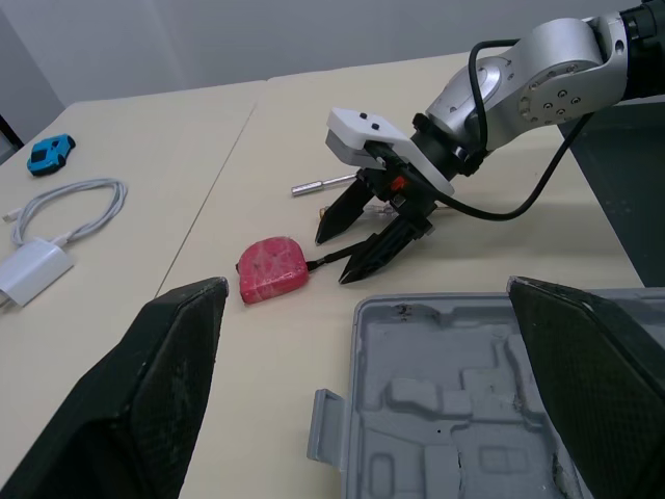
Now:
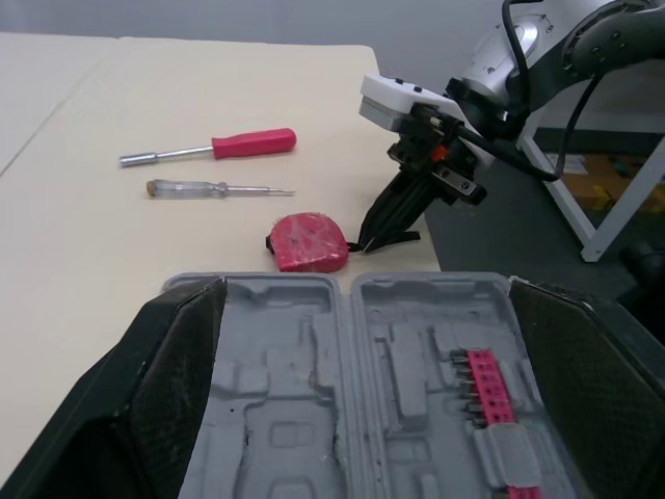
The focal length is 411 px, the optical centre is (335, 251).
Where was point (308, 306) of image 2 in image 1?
[497, 326]
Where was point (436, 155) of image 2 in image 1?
moved
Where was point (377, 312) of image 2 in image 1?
hidden
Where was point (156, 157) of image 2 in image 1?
[322, 184]
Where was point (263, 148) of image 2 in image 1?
hidden
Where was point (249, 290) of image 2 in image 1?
[435, 310]
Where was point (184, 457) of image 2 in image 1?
on the gripper
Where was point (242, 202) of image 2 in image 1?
hidden
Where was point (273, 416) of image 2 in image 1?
[481, 439]
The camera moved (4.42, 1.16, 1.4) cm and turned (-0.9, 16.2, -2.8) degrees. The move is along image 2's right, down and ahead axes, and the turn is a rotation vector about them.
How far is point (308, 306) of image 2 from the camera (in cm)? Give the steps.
In image 1: (497, 326)
Lens distortion: small
Corrected for the turn = (497, 326) rotated by (0.9, -16.2, 2.8) degrees = (370, 319)
Parallax in x = 370 - 308 = 62 px
Pixels from centre = 370 - 335 = 35 px
Depth = (focal length * move right - pixels from centre * move ahead) / parallax = (411 * 4.42 - 35 * 1.4) / 62 = (1816.62 - 49) / 62 = 1767.62 / 62 = 28.5 cm
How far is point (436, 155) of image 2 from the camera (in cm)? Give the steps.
In image 1: it moved, so can't triangulate
Depth by eye: about 26.6 cm
